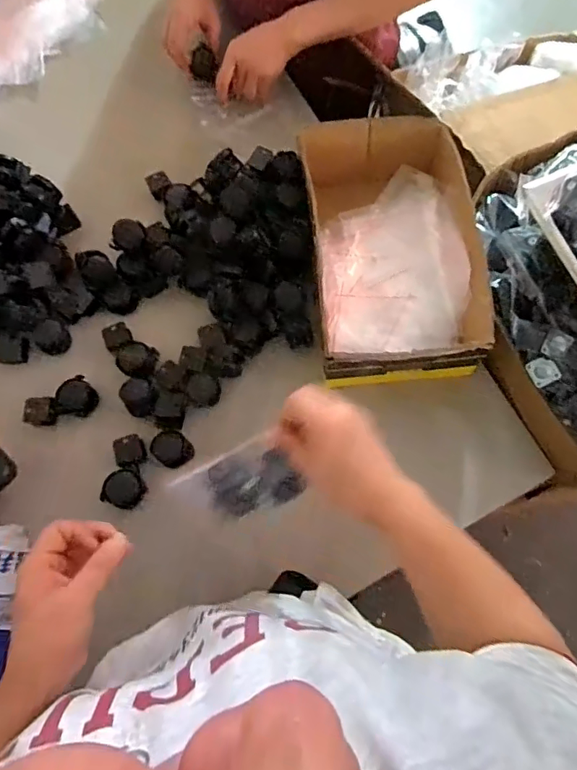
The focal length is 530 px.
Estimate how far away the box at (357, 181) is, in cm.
73.6
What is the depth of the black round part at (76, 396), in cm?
68.7
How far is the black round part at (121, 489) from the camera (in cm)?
64.7
